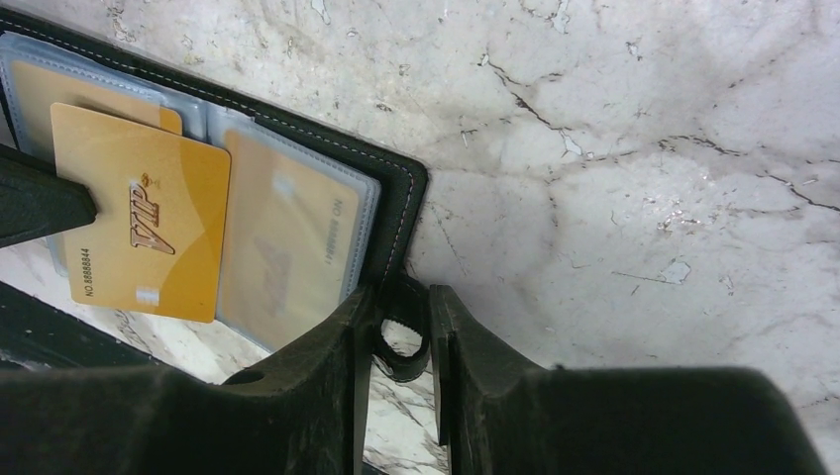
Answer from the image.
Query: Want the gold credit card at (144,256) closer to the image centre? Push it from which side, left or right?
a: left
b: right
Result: a
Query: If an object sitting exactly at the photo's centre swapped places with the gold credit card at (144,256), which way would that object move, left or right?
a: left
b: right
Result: a
